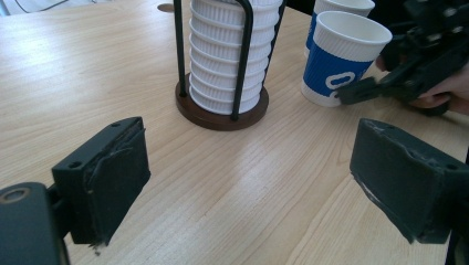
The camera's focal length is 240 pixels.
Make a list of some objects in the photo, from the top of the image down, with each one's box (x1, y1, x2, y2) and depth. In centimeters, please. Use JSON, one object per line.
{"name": "white cup stack", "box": [189, 0, 283, 115], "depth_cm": 19.1}
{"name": "black metal cup holder", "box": [174, 0, 286, 130], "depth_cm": 25.0}

